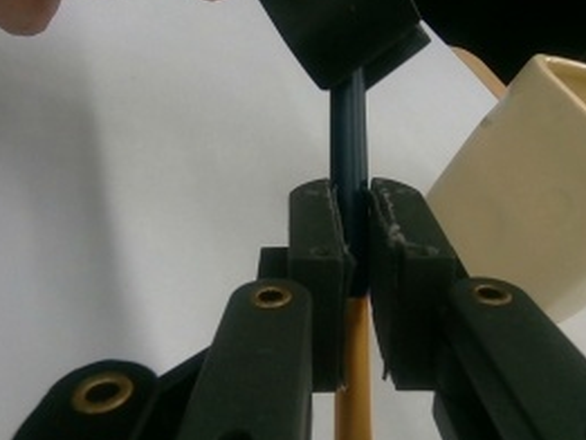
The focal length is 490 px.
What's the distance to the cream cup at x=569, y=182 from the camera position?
7.1 inches or so.
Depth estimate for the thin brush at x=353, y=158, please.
It's about 4.2 inches away.
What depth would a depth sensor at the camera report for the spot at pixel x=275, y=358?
The camera is 2.4 inches from the spot at pixel x=275, y=358.
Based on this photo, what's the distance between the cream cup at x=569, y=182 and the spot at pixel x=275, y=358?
Straight line: 6.4 inches.
